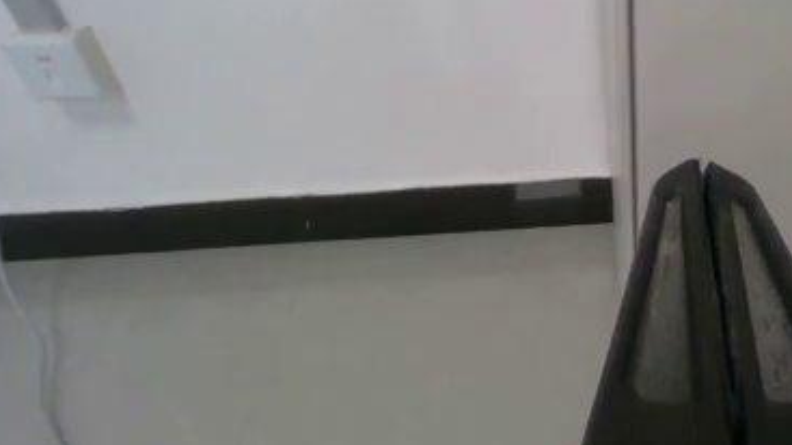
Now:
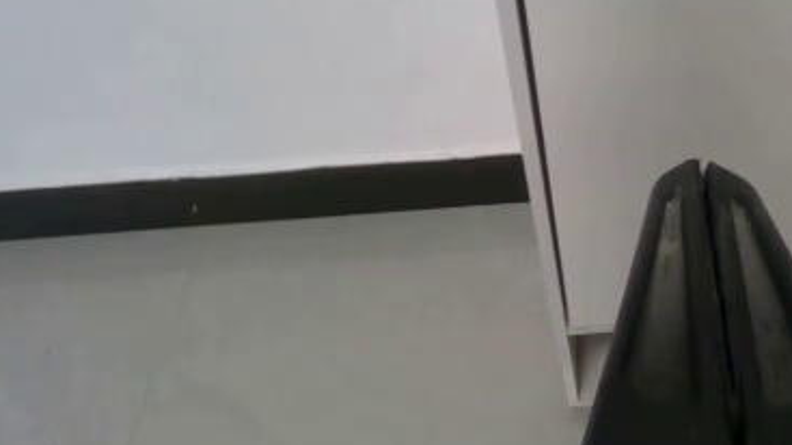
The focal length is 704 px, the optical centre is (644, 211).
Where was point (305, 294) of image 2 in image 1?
[402, 293]
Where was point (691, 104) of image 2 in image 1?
[750, 78]
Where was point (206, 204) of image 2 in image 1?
[319, 220]
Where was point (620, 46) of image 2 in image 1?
[704, 31]
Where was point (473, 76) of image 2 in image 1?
[552, 109]
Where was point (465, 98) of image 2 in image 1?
[543, 127]
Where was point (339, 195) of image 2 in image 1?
[431, 213]
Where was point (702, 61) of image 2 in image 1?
[759, 44]
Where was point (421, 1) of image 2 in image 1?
[519, 46]
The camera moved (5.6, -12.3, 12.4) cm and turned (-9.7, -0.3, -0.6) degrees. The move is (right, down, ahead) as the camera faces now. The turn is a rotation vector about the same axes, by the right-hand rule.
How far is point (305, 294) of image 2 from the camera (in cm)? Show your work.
Same point in image 1: (402, 293)
Lens distortion: small
Corrected for the turn = (402, 293) rotated by (9.7, 0.3, 0.6) degrees = (407, 171)
Shift in y = 171 - 294 = -123 px
Pixels from centre = 171 - 211 = -40 px
Depth = (focal length * move down - pixels from centre * move ahead) / shift = (704 * (-12.3) - (-40) * 12.4) / (-123) = (-8659.2 - (-496)) / (-123) = -8163.2 / (-123) = 66.4 cm
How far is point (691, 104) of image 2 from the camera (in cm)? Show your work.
Same point in image 1: (750, 78)
Lens distortion: small
Corrected for the turn = (750, 78) rotated by (9.7, 0.3, 0.6) degrees = (761, -50)
Shift in y = -50 - 104 = -154 px
Pixels from centre = -50 - 211 = -261 px
Depth = (focal length * move down - pixels from centre * move ahead) / shift = (704 * (-12.3) - (-261) * 12.4) / (-154) = (-8659.2 - (-3236.4)) / (-154) = -5422.8 / (-154) = 35.2 cm
